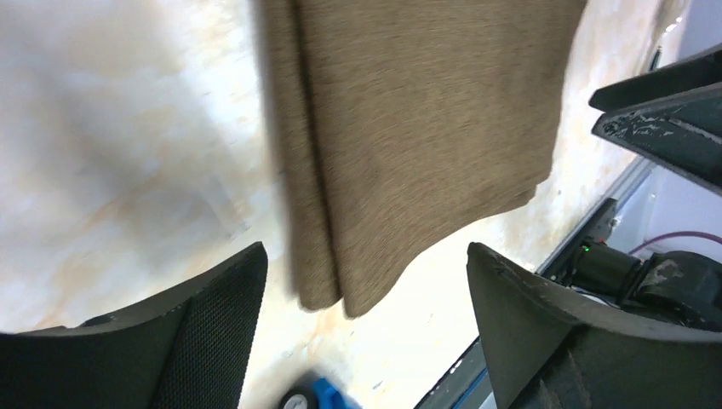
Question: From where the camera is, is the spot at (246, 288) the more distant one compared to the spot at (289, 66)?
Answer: no

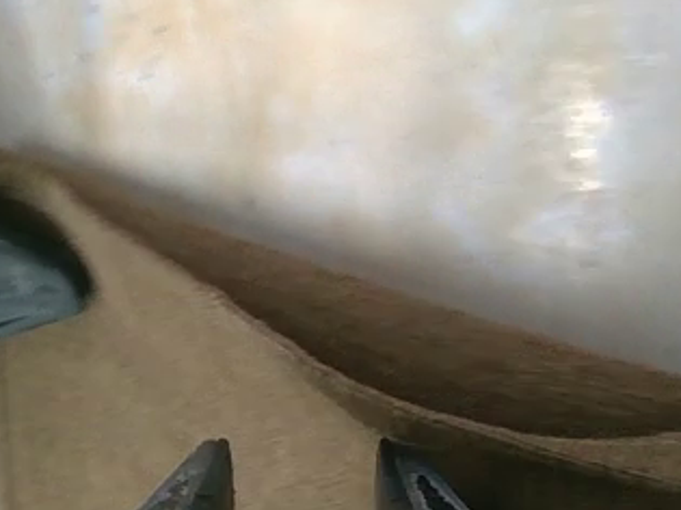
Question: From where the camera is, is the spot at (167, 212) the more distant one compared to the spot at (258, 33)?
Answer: yes

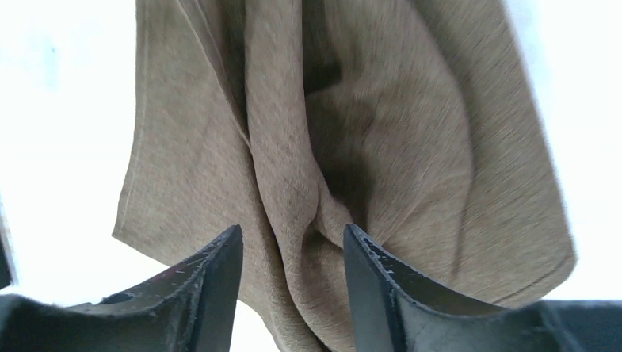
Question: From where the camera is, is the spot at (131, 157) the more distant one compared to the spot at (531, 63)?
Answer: yes

